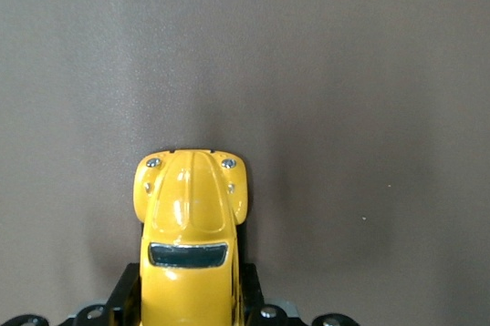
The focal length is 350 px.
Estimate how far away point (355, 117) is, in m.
0.16
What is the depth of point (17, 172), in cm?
16.4
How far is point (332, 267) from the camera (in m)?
0.16
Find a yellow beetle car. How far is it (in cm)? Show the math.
Location: (190, 192)
Edge pixels: (140, 256), (237, 256)
Size in pixels = 237 − 140 = 97 px
Real size ≈ 3.7 cm
Distance = focal length × real size / size in pixels = 350 × 3.7 / 97 = 13.4 cm
